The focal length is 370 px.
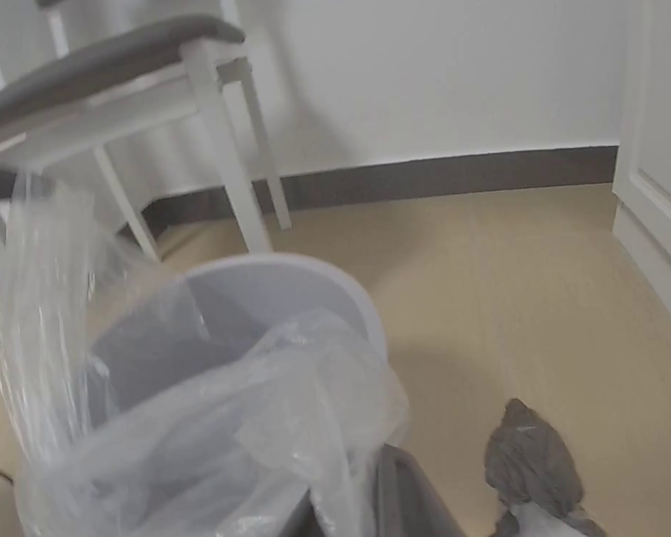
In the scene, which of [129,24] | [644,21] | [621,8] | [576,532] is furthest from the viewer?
[129,24]

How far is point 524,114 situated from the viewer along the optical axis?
0.689 metres

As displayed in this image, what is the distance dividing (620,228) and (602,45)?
0.380 metres

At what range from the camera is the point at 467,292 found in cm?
56.5

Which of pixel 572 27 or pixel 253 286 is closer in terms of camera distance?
pixel 253 286

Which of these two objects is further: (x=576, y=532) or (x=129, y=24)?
(x=129, y=24)

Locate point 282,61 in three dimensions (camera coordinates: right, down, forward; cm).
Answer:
(-11.5, -42.6, 71.2)

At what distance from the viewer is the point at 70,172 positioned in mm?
709

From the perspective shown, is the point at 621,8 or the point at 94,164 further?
the point at 94,164

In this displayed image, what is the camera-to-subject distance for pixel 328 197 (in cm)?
87.8

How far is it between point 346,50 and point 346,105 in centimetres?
11.4

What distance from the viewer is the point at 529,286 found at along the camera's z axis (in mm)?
541

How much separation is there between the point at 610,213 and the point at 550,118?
0.779ft

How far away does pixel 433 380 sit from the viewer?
0.453 metres

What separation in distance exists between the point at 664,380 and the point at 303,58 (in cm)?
82.0

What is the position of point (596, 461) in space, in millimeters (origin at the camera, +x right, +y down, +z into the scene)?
(269, 206, 312)

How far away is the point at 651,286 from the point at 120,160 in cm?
113.1

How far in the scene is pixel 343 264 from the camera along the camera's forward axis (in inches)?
27.41

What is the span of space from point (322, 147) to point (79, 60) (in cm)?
57.5

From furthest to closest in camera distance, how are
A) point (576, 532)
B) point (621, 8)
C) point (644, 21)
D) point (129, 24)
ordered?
point (129, 24)
point (621, 8)
point (644, 21)
point (576, 532)

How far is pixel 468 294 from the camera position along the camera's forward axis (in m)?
0.561

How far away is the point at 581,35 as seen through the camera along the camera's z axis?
56.8 cm

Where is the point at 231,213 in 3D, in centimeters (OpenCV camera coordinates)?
(-26.8, -14.1, 94.7)
